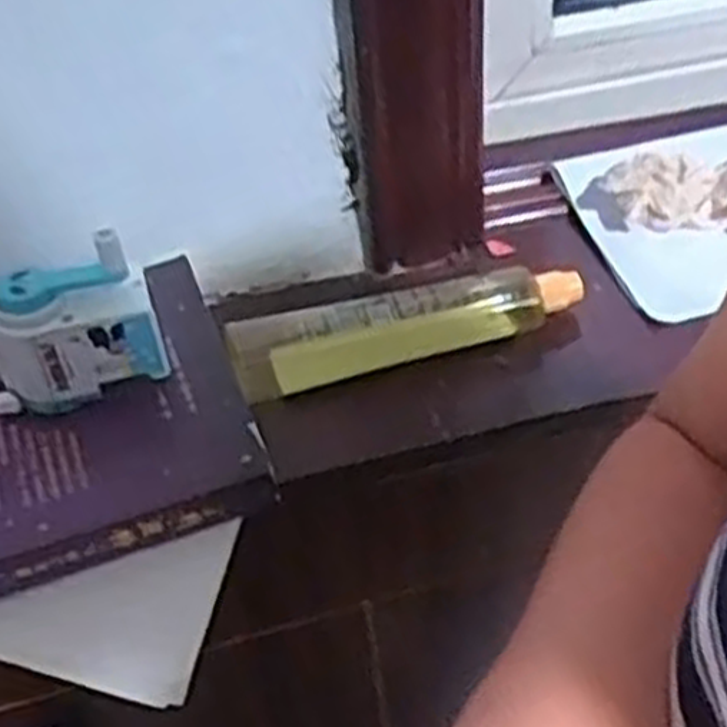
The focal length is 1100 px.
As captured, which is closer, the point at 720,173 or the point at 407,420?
the point at 407,420

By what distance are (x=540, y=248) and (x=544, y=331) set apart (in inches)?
3.41

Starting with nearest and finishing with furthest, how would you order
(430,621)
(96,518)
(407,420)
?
(96,518) → (407,420) → (430,621)

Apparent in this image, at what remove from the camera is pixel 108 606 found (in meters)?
0.54

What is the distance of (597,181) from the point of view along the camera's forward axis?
0.70 metres

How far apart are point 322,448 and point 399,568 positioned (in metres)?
0.11

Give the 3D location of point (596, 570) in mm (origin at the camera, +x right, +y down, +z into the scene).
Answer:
(66, 58, 304)

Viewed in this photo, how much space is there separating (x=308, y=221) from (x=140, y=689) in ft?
0.93

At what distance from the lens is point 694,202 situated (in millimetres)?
691

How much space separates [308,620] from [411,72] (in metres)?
0.33

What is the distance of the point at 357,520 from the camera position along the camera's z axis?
596 millimetres

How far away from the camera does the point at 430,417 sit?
0.59m

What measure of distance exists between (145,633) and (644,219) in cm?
38.5

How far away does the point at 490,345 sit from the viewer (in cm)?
62.3

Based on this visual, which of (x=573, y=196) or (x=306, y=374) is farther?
(x=573, y=196)

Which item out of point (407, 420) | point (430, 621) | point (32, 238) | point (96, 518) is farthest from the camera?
point (32, 238)

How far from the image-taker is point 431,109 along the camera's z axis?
2.003ft

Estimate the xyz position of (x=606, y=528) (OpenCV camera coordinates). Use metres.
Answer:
(0.072, 0.049, 0.322)

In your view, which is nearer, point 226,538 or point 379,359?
point 226,538

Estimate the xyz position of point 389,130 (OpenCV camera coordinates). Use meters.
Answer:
(0.015, -0.126, 0.612)

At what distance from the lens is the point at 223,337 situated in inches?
23.66

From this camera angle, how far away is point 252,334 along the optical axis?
23.80 inches

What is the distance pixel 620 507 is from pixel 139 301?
0.989 ft
